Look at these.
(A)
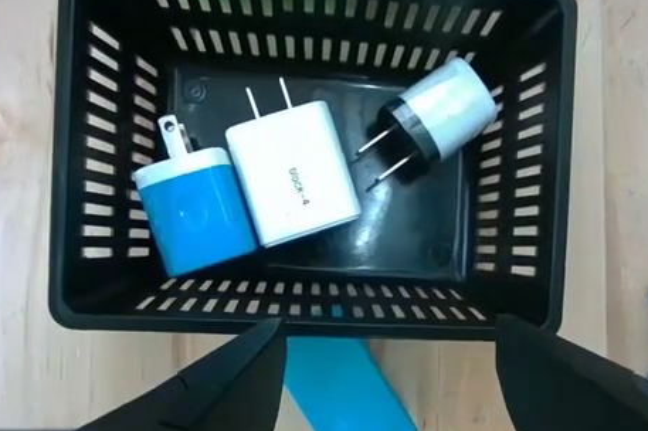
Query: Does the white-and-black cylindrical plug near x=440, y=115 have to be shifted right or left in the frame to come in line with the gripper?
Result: Left.
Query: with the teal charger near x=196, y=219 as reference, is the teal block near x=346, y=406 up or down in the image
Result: Down.
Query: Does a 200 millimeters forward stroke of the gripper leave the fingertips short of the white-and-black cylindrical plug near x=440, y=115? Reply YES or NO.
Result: NO.
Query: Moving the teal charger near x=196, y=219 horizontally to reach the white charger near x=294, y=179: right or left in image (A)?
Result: Right.
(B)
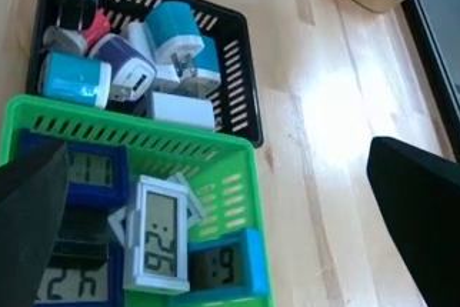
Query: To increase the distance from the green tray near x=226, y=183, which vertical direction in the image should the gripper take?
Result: Up.
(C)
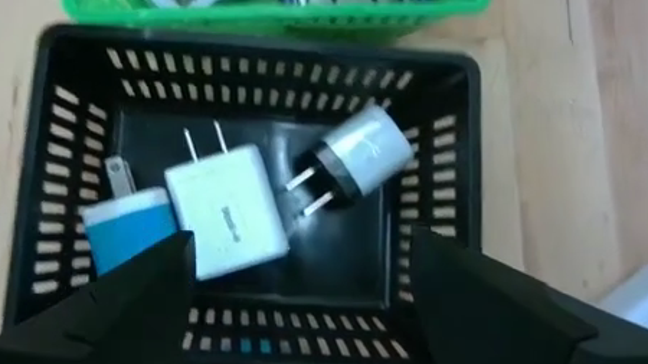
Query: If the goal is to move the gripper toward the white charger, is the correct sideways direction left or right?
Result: Left.
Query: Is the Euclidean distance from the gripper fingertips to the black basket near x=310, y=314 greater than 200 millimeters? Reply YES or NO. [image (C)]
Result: NO.
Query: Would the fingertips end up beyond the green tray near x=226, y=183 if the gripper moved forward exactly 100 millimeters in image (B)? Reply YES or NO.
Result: NO.
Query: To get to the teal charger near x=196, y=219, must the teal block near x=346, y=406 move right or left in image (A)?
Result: Left.
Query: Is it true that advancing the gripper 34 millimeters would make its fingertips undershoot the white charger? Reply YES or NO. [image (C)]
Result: YES.
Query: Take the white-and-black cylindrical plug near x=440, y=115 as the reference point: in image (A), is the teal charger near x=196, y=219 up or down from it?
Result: Down.
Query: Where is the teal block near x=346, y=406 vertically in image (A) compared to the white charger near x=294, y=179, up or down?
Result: Down.
